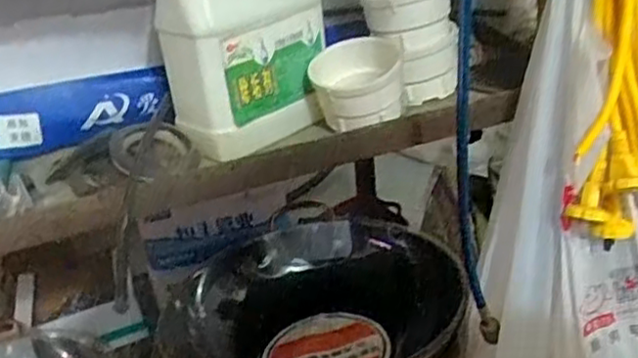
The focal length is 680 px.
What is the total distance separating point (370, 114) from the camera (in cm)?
57.5

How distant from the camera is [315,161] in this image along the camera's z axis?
0.602 metres

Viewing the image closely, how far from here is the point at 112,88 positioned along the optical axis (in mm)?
651

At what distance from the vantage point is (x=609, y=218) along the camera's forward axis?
549 millimetres

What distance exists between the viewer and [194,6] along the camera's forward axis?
0.533 metres

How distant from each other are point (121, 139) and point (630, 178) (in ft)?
1.347

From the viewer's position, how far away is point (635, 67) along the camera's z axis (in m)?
0.507

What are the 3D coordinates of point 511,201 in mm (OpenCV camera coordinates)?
(165, 19, 587)

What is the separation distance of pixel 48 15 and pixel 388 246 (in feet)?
1.541

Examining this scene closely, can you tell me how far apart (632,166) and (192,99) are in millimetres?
355

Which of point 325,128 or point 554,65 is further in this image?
point 325,128

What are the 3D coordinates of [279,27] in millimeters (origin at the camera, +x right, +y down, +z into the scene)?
(-33, -124, 563)

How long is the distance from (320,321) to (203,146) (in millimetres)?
386

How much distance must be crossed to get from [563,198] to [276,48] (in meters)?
0.263

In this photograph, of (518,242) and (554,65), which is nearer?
(554,65)

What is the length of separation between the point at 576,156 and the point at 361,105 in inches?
6.81

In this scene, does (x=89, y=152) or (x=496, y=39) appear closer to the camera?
(x=89, y=152)

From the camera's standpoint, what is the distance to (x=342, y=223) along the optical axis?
3.049 feet

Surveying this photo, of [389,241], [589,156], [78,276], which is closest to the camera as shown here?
[589,156]

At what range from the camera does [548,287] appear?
59.5 cm

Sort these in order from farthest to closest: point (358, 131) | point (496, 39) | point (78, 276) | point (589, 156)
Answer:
point (78, 276) → point (496, 39) → point (358, 131) → point (589, 156)

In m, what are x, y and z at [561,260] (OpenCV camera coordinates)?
(0.205, 0.069, 0.580)

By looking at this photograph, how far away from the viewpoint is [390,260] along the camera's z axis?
2.844 feet
